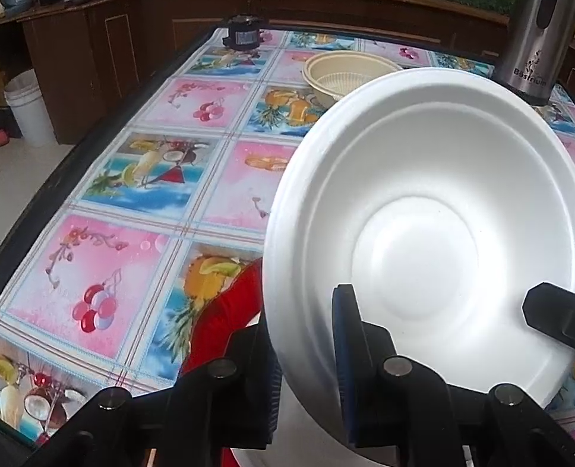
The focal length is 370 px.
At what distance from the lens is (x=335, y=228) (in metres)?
0.126

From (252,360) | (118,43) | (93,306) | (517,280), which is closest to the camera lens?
(252,360)

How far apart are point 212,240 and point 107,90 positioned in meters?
1.483

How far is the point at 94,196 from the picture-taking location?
35.2 centimetres

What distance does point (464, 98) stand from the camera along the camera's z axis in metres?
0.113

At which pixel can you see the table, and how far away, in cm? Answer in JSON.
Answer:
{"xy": [117, 193], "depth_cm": 35.6}

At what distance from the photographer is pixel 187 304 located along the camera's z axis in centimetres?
27.7

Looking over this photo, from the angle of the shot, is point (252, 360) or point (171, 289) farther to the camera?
point (171, 289)

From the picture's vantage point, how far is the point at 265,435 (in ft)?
0.228

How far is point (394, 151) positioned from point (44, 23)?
5.689 feet

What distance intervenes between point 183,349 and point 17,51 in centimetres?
214.4

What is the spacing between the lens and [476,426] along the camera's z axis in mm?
63

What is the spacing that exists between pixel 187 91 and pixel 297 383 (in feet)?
1.636

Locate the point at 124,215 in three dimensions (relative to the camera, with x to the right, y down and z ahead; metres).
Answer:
(-0.161, -0.015, 0.337)

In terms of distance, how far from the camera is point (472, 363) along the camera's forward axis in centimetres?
12.9

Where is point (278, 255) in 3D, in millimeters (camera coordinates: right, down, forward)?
(-2, 6, 94)

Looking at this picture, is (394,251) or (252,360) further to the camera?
(394,251)

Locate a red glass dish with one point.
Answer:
(218, 323)

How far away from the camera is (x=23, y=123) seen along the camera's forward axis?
60.80 inches
